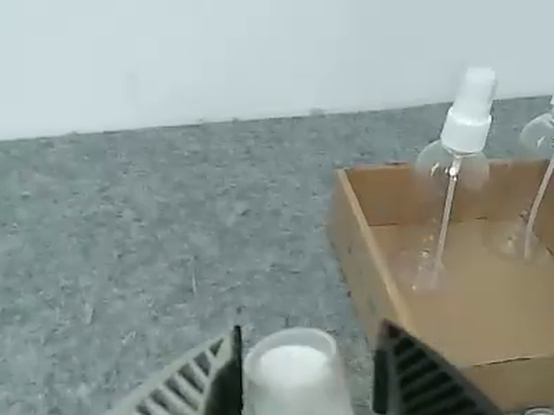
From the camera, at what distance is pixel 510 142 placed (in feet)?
1.525

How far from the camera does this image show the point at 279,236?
35.4 centimetres

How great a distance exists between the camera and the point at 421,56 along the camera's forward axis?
1.656 feet

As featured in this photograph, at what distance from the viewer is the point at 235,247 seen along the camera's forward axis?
1.140ft

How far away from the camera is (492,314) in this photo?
1.088 ft

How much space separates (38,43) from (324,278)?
0.829 feet

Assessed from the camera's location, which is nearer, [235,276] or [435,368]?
[435,368]

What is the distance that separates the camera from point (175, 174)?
15.27 inches

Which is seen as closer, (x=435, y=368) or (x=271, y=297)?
(x=435, y=368)

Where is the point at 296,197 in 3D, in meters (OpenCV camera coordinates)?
(0.012, -0.006, 0.377)

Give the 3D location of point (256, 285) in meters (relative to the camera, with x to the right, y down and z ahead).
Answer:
(-0.011, 0.041, 0.329)

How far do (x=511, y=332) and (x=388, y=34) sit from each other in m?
0.263

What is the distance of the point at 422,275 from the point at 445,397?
0.257m

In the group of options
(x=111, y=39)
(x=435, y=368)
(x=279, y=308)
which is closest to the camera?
(x=435, y=368)

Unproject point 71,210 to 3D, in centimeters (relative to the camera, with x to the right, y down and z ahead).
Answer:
(-11.7, 0.2, 36.5)

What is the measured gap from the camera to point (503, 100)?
20.62 inches

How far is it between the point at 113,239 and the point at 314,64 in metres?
0.223

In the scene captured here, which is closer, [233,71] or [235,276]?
[235,276]

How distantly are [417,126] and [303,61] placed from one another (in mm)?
107

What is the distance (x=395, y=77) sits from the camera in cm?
51.0

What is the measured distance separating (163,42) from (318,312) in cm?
23.8

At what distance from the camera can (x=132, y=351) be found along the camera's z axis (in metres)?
0.300

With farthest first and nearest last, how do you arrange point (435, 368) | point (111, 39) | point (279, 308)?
point (111, 39)
point (279, 308)
point (435, 368)
